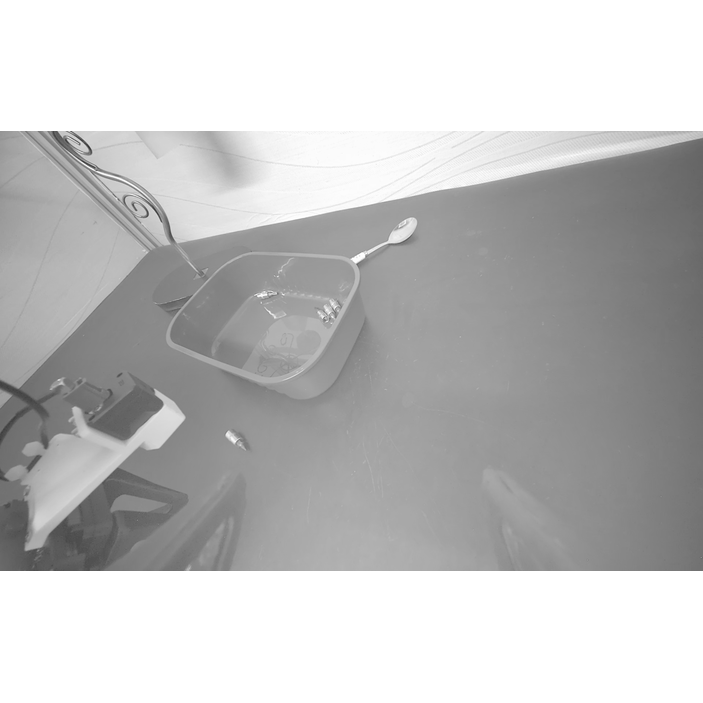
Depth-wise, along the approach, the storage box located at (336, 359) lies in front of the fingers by 17.1 centimetres.
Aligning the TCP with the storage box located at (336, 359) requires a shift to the left.
